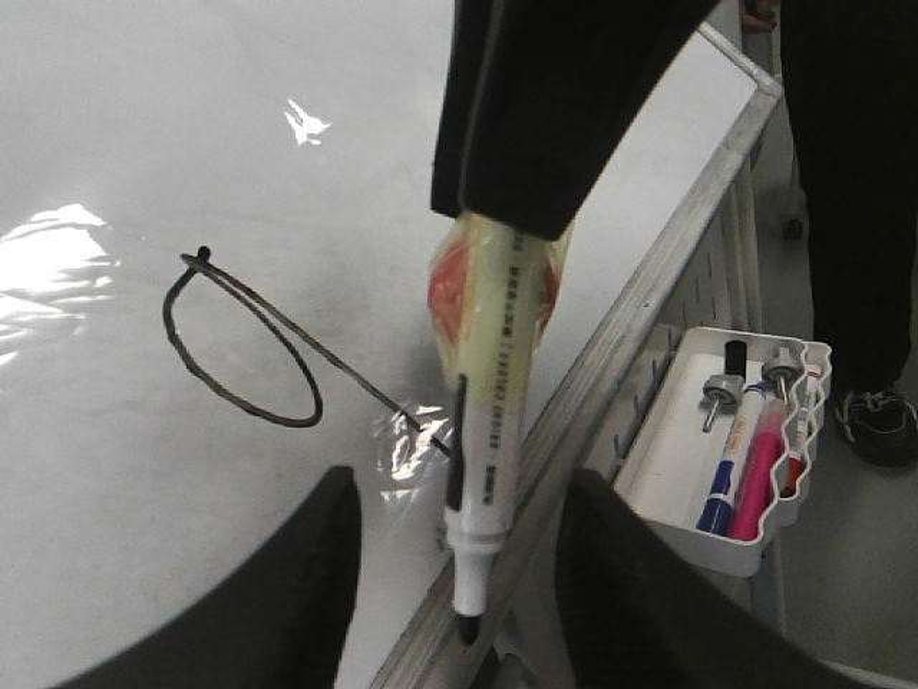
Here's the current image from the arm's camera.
[request] Does shifting the gripper rightward move it away from the blue marker at (722, 498)?
[reply] Nope
[request] As pictured, is the pink marker at (766, 448) to the left or the right of the gripper fingers?
[reply] Right
[request] Does pushing the gripper 8 in ahead make its fingertips undershoot the pink marker at (766, 448)?
[reply] Yep
